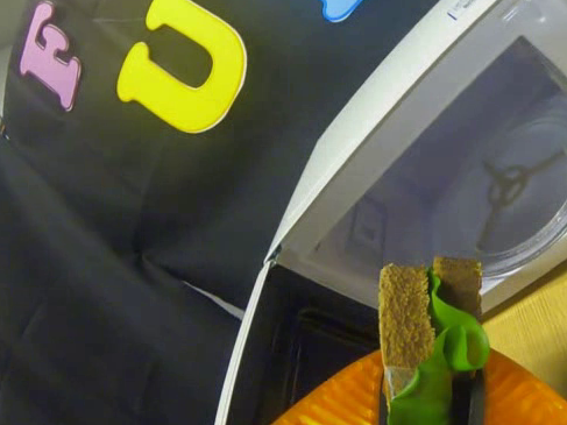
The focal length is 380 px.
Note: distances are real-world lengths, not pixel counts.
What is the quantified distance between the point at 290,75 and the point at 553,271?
585 millimetres

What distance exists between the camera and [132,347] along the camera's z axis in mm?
859

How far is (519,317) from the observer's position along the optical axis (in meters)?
0.31

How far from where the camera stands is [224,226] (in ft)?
3.11

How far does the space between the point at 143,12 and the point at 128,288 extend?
757 mm

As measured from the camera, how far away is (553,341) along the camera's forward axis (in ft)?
0.83

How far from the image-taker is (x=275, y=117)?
739 millimetres

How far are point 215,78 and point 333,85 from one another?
24.7 centimetres

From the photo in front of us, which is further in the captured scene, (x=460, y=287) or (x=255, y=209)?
(x=255, y=209)

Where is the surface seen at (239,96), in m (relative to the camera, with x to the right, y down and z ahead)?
(-0.102, -0.259, 0.737)

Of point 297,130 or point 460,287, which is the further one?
point 297,130

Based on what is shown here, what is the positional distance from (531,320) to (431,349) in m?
0.28

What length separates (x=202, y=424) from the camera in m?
0.78

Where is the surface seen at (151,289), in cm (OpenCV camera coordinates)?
(-38.1, 23.4, 100.2)

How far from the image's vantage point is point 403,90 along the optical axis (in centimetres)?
20.2

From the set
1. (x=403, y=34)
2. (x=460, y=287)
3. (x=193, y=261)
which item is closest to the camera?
(x=460, y=287)

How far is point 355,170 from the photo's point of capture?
0.779 feet

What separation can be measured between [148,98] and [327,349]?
0.76 m

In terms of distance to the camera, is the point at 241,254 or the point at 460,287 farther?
the point at 241,254

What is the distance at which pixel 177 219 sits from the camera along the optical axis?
0.98 meters

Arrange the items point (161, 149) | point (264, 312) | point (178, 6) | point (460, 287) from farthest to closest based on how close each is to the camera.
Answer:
point (161, 149), point (178, 6), point (264, 312), point (460, 287)

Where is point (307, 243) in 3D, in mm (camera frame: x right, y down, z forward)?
(18, 27, 290)

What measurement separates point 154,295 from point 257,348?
33.28 inches
